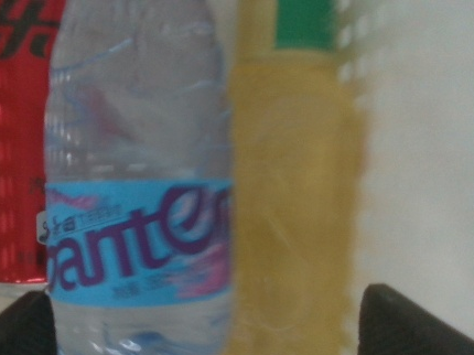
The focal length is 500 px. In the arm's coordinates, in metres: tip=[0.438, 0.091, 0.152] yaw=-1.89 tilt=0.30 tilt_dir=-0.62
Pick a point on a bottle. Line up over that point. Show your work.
Bottle: pixel (142, 215)
Spot straight below the gripper: (193, 285)
Offset right in the picture ≈ -0.015 m
Offset up in the picture ≈ 0.023 m
Picture right, in the arm's axes = (cos(yaw), sin(yaw)) = (cos(-1.89), sin(-1.89)) = (-0.314, -0.949)
Picture up, in the arm's axes = (-sin(yaw), cos(yaw)) = (0.949, -0.314)
Move = offset right × picture right + offset up × picture up = -0.015 × (-0.314, -0.949) + 0.023 × (0.949, -0.314) = (0.027, 0.007) m
Goal = tip + move = (0.438, 0.091) + (0.027, 0.007) = (0.465, 0.098) m
Length of the move = √(0.027² + 0.007²) = 0.028 m
Lined up before the move (within 0.02 m)? 0.028 ≥ 0.02, so no
